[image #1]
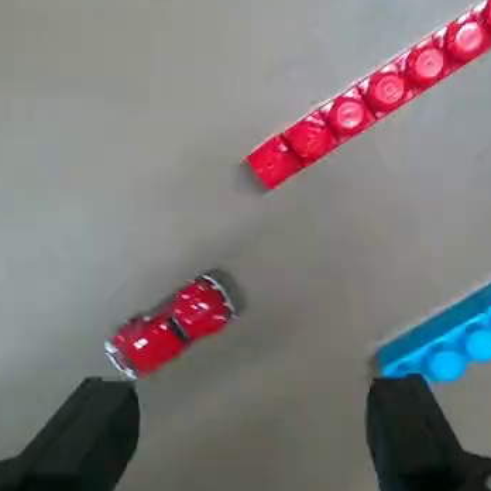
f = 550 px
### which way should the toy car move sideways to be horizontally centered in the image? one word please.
right

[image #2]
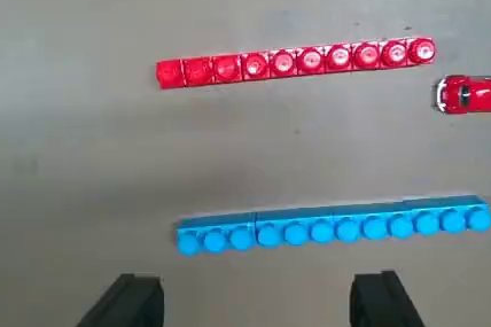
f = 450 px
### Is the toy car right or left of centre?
right

